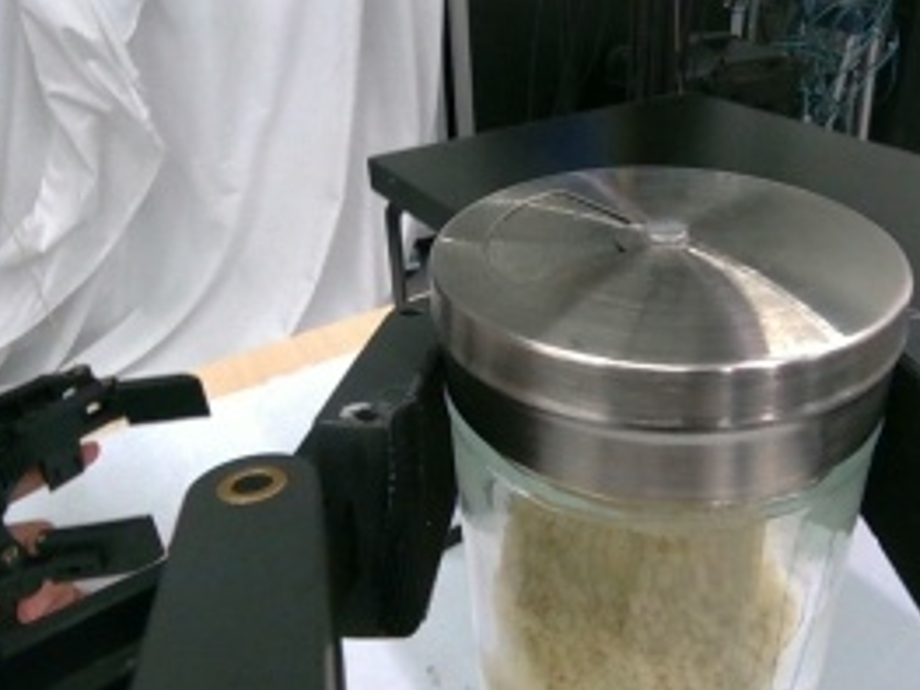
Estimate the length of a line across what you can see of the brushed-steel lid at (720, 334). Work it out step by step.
Physical size ≈ 4.4 cm
Opposite edges: (442, 334), (904, 334)
Size in pixels = 904 - 442 = 462 px
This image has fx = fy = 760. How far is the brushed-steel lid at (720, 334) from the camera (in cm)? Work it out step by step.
Distance from the camera = focal length · physical size / size in pixels = 760 · 4.4 / 462 = 7.2 cm
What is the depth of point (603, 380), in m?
0.064
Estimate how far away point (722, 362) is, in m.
0.063
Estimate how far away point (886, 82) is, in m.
2.276
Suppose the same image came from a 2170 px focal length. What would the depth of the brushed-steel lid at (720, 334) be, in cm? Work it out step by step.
Distance from the camera = focal length · physical size / size in pixels = 2170 · 4.4 / 462 = 20.7 cm
